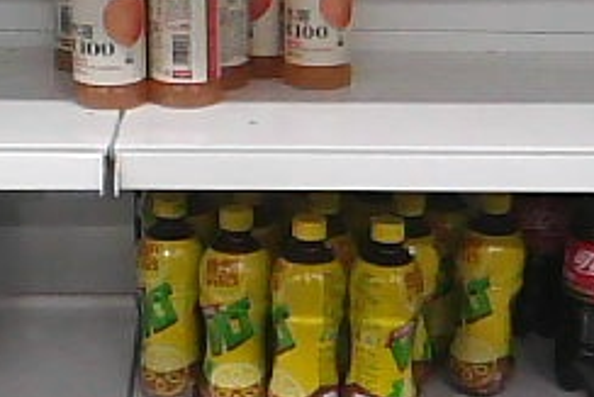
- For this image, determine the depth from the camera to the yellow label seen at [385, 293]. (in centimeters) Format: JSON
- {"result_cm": 104.8}
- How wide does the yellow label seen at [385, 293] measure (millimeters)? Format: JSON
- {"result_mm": 56}
